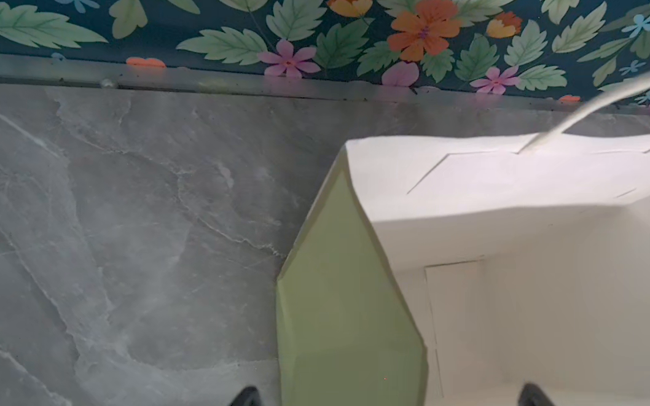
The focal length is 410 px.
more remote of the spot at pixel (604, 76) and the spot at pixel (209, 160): The spot at pixel (604, 76)
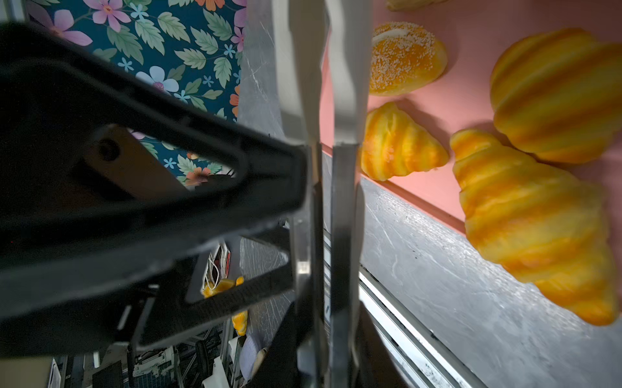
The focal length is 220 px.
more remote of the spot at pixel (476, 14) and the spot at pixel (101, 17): The spot at pixel (101, 17)
